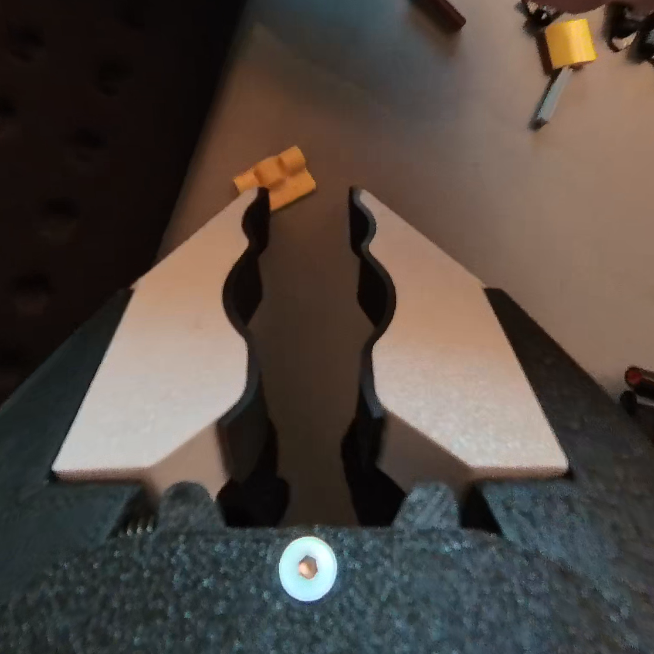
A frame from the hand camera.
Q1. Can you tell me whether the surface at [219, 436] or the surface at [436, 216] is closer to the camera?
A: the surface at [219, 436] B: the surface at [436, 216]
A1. A

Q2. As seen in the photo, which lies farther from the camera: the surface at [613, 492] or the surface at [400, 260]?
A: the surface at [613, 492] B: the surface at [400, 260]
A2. B

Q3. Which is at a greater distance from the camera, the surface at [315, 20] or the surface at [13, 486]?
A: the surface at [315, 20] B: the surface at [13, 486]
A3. A

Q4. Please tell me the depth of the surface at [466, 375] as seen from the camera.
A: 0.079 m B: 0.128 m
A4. A

